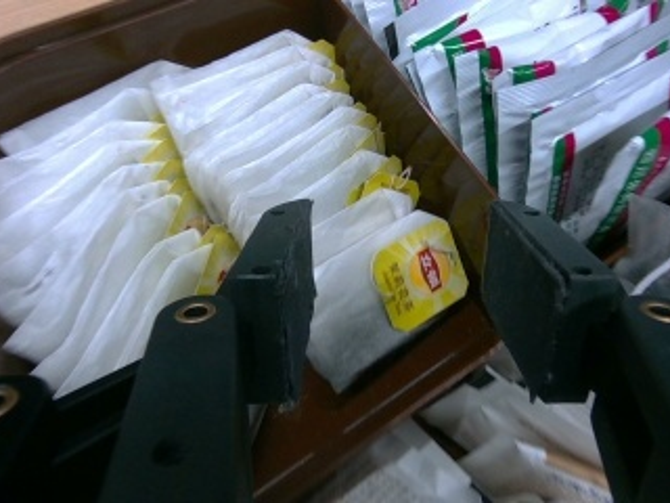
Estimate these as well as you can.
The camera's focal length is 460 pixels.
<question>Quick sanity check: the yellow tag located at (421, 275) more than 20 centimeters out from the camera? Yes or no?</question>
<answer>No.</answer>
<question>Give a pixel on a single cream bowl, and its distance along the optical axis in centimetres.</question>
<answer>I can't tell, because I don't see any single cream bowl.</answer>
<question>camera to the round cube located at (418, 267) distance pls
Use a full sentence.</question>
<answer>I can't tell, because I don't see any round cube.</answer>
